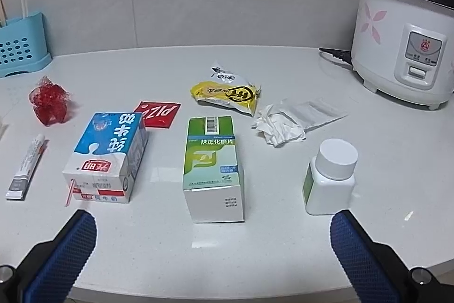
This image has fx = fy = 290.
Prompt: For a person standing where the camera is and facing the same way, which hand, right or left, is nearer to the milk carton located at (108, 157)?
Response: left

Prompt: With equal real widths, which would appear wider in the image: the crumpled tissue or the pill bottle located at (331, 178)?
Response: the pill bottle

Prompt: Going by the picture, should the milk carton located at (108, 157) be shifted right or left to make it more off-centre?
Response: left

